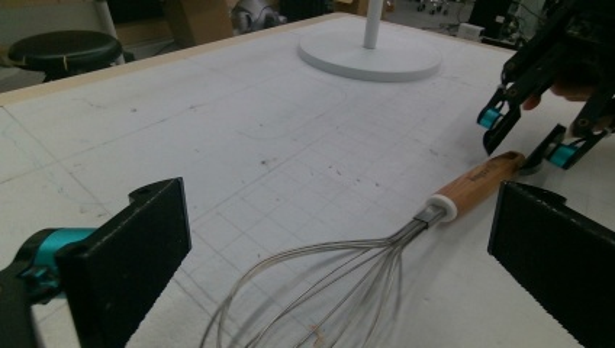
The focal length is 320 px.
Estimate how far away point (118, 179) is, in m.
0.225
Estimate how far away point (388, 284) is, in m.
0.170
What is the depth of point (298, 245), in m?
0.188
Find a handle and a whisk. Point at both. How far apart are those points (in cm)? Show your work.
Handle: pixel (466, 192), depth ≈ 20.2 cm
Whisk: pixel (372, 255), depth ≈ 18.5 cm
Difference in the image plane ≈ 7.4 cm
Depth difference = 20.2 − 18.5 = 1.7 cm
Distance = √(difference in the image plane² + depth difference²) = √(7.4² + 1.7²) = 7.6 cm
